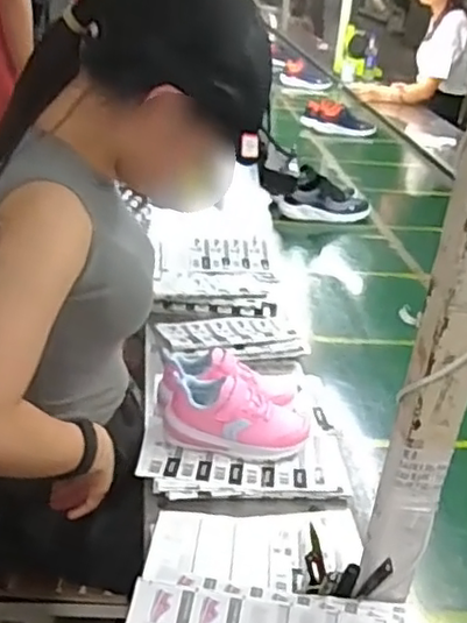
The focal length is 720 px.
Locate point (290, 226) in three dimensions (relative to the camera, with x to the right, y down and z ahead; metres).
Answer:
(0.156, -0.220, 2.037)

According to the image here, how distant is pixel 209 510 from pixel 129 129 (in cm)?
46.2

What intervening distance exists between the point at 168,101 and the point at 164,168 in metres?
0.098

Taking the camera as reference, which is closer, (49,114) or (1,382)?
(1,382)

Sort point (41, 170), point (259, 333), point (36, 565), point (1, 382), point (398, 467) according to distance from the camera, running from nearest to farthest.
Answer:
point (398, 467), point (1, 382), point (41, 170), point (36, 565), point (259, 333)

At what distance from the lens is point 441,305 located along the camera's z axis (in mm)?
522

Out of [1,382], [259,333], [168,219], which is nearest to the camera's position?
[1,382]

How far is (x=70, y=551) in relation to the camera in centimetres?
99.8

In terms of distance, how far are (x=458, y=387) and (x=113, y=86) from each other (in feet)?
1.692

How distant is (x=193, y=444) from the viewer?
0.998m

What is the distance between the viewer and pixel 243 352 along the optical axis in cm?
123.5

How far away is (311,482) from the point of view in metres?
0.927

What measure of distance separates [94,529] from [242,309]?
1.814 ft

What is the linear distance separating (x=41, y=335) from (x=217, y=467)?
33.2 centimetres

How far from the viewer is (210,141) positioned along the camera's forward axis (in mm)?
870

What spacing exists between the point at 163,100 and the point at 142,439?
0.442 metres

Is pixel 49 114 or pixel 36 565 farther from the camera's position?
pixel 36 565

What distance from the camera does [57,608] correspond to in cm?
100.6

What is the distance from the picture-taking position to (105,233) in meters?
0.868

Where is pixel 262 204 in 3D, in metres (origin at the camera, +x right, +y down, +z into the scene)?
(0.089, -0.309, 2.269)

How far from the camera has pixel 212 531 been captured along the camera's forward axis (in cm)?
83.2

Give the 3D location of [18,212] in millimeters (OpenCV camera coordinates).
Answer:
(-217, -95, 758)
